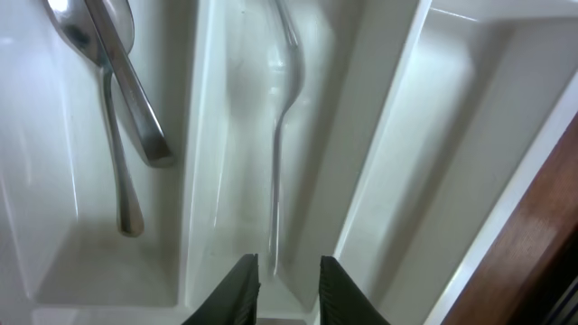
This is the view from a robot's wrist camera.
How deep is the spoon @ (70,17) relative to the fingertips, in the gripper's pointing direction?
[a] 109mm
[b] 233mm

a

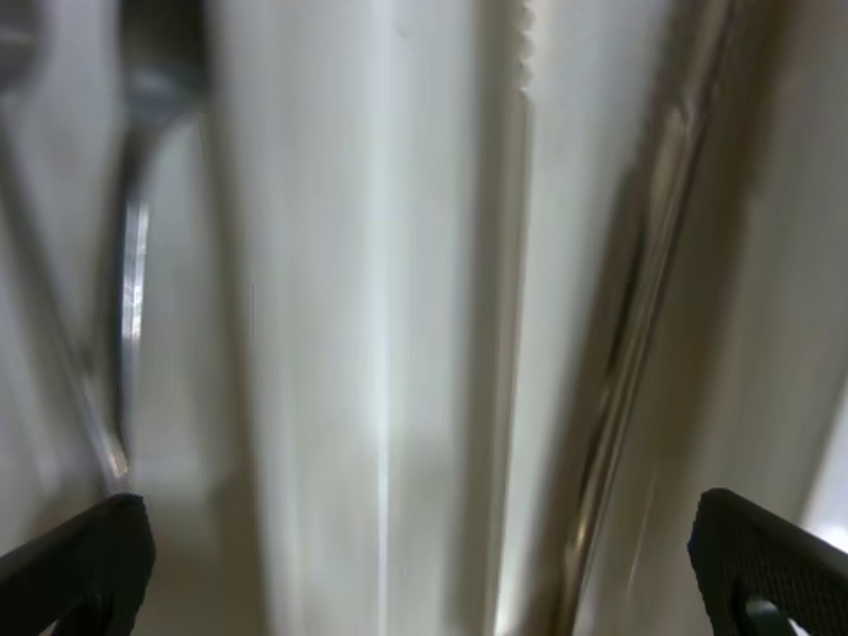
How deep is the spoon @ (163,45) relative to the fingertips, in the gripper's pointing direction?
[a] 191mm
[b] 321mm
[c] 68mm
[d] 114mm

c

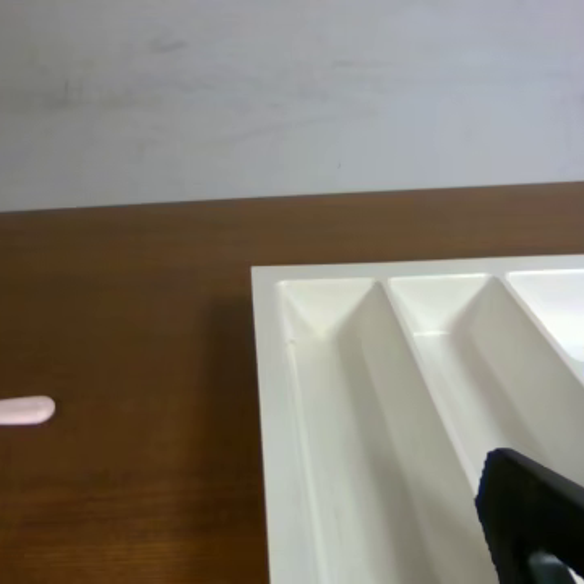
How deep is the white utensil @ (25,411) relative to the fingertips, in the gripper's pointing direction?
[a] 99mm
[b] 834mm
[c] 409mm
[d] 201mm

d

